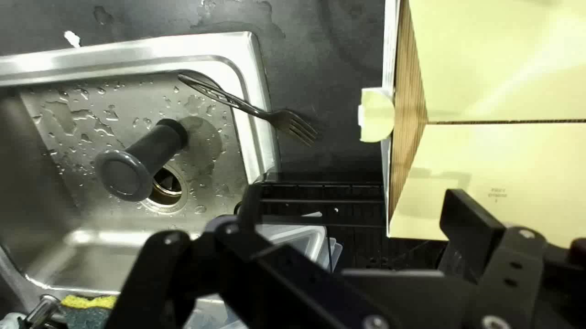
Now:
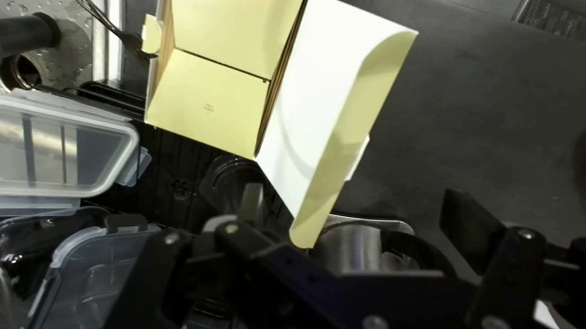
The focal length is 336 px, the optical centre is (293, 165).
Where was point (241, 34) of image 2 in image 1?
[559, 61]
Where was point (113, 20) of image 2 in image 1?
[257, 104]
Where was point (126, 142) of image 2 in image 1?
[314, 238]
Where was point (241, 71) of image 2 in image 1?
[556, 120]
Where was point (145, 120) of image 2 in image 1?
[388, 234]
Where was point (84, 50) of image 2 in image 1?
[212, 140]
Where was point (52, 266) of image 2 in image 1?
out of view
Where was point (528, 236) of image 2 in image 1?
on the gripper
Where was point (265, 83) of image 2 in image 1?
out of view
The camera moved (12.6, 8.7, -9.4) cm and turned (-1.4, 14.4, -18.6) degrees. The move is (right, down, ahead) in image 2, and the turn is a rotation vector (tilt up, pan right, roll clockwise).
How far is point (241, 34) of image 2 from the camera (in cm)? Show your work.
Same point in image 1: (559, 61)
Lens distortion: small
With the camera's turn undone = (559, 61) rotated by (1.4, -14.4, 18.6) degrees = (461, 133)
Parallax in x = 461 - 241 = 220 px
Pixels from centre = 461 - 293 = 168 px
Depth = (focal length × move right - pixels from centre × move ahead) / parallax = (336 × 12.6 - 168 × (-9.4)) / 220 = (4233.6 - (-1579.2)) / 220 = 5812.8 / 220 = 26.4 cm
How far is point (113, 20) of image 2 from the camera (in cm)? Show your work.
Same point in image 1: (257, 104)
Lens distortion: small
With the camera's turn undone = (257, 104) rotated by (1.4, -14.4, 18.6) degrees = (193, 69)
Parallax in x = 193 - 113 = 80 px
Pixels from centre = 193 - 293 = -100 px
Depth = (focal length × move right - pixels from centre × move ahead) / parallax = (336 × 12.6 - (-100) × (-9.4)) / 80 = (4233.6 - 940) / 80 = 3293.6 / 80 = 41.2 cm
